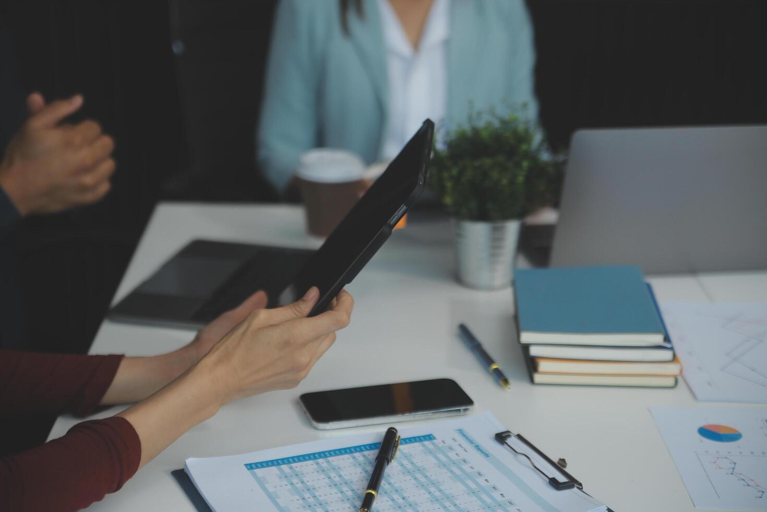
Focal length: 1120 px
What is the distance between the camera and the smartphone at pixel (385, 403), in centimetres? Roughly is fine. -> about 99cm
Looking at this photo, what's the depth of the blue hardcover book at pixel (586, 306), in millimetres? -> about 1066mm
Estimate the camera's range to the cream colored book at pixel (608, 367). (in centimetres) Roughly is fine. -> about 103cm
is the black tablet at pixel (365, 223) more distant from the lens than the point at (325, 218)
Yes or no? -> no
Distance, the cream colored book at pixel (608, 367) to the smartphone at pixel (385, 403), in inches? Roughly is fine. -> about 8in
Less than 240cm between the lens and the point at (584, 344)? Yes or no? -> yes
